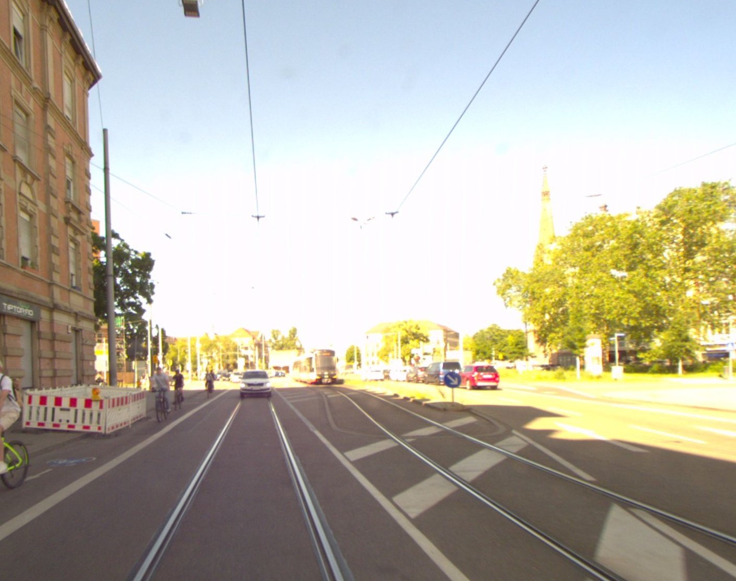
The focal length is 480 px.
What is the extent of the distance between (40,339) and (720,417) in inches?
854

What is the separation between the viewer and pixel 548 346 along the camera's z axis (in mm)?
82498

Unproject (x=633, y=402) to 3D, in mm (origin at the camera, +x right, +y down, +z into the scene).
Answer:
(10992, 5072, 23099)

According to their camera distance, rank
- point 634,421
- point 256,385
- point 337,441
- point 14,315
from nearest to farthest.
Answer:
1. point 337,441
2. point 14,315
3. point 634,421
4. point 256,385

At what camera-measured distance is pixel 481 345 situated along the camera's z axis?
64.5m

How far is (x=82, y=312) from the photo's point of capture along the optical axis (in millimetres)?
18096

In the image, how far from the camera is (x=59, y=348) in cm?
1564

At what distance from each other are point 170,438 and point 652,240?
176 feet

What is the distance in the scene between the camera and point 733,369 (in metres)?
57.0

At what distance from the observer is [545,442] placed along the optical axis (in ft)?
34.2

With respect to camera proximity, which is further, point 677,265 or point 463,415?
point 677,265

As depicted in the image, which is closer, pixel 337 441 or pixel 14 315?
pixel 337 441

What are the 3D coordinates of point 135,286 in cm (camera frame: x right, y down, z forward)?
(-1414, -42, 2694)

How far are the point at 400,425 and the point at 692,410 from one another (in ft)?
38.1

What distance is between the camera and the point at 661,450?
977 centimetres

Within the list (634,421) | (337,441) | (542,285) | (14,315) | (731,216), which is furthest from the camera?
(542,285)

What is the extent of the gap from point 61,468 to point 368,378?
3604cm

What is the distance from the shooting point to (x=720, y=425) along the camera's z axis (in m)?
14.3

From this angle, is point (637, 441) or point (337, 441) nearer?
point (337, 441)

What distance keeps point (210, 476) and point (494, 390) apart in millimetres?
27637

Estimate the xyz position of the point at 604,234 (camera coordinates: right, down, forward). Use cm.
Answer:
(2555, -551, 6384)

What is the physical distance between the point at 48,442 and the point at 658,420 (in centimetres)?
1667

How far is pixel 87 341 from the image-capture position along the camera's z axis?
18229 millimetres
